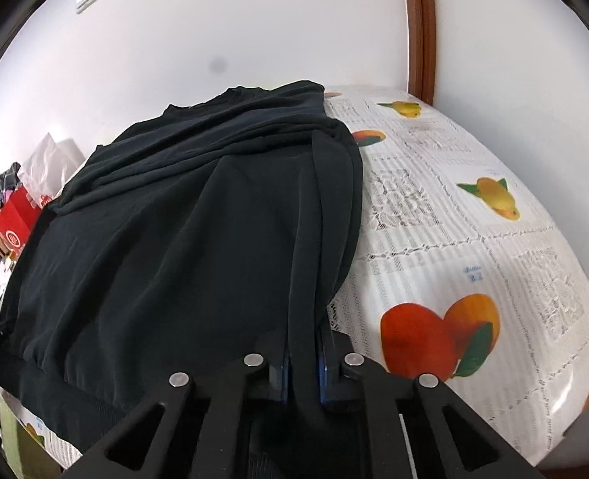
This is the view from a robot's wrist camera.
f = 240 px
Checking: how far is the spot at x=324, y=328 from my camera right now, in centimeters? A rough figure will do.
Around 10 cm.
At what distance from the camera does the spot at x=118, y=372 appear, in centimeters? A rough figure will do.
Around 10 cm.
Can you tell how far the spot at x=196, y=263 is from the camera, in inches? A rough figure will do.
Around 6 in.
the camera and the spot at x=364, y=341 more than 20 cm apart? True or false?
False.
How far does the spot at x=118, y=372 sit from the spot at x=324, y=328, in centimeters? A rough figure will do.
Around 12 cm.
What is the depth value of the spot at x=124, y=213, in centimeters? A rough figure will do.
Around 21 cm.
